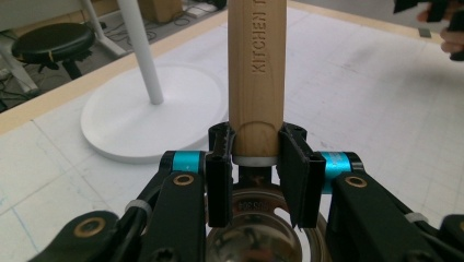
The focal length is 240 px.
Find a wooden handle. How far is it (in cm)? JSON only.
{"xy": [256, 15], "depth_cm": 9.3}
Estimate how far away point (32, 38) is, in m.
0.988
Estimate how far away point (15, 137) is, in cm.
31.1
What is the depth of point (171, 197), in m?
0.061
